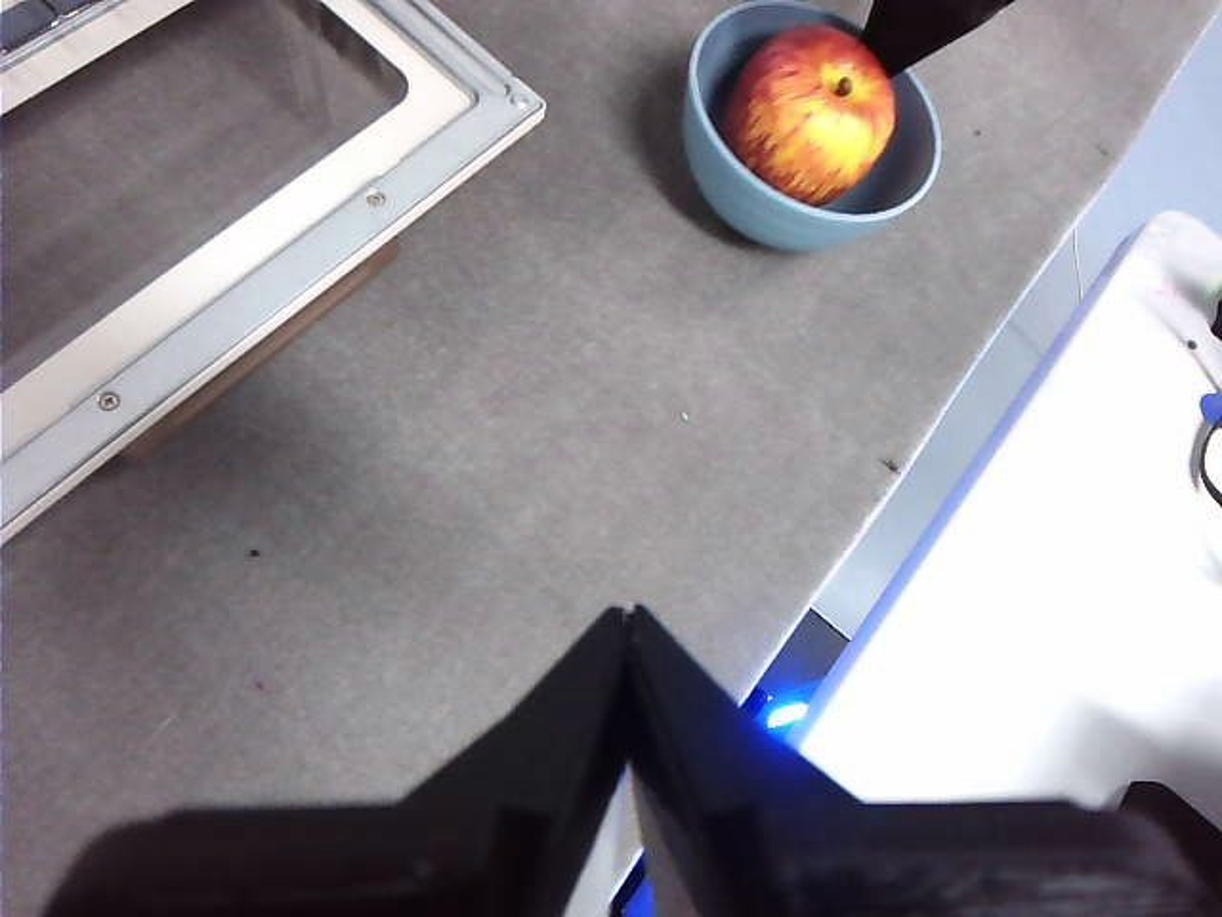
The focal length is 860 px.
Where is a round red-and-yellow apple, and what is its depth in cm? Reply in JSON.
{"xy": [808, 123], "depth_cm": 36.4}
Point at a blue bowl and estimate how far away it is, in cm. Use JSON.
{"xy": [766, 214], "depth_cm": 38.0}
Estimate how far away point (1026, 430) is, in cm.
42.2
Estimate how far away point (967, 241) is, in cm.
45.3
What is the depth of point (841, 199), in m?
0.410
